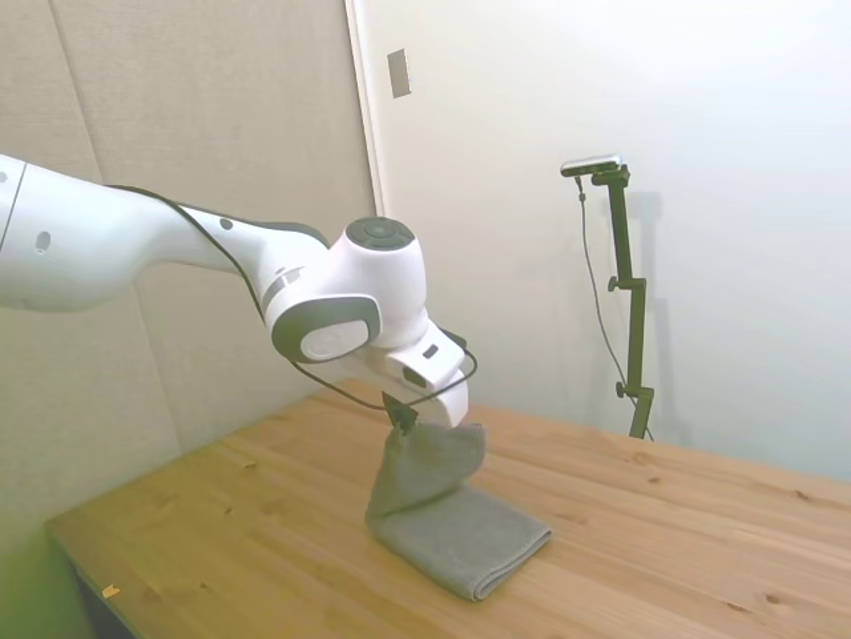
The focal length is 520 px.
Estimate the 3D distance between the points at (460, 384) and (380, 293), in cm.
16.4
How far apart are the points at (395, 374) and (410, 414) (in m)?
0.093
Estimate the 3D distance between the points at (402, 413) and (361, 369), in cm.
8.6
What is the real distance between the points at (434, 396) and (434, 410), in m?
0.029
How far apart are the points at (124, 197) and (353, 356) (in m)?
0.344
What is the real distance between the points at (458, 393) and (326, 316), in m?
0.203
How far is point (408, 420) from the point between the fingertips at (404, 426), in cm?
3.5
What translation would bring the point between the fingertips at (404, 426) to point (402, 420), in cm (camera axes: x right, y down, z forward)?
-0.2, -1.6, -3.3
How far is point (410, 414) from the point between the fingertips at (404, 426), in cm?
4.7
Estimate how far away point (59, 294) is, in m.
0.384
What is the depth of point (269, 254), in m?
0.573
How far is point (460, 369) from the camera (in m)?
0.633
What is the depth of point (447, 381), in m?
0.618
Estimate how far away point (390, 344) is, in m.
0.596
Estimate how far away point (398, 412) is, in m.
0.733
